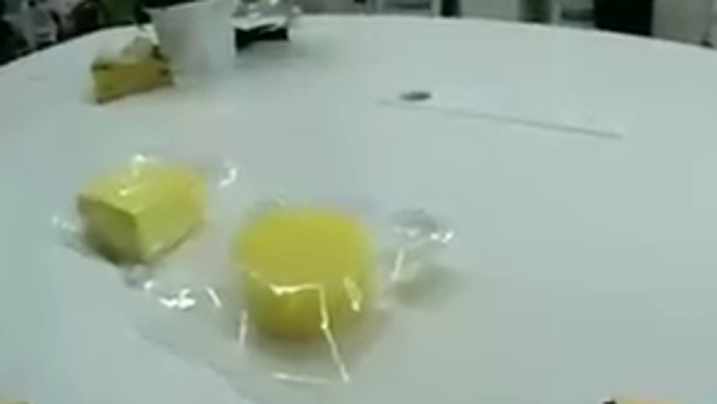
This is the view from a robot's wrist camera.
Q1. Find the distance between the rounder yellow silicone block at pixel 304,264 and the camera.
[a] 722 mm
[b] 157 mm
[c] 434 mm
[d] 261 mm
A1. [d]

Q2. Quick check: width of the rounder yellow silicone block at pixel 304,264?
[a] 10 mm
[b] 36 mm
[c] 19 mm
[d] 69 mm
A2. [d]

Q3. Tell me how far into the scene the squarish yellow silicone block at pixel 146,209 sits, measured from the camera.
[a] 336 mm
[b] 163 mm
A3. [a]

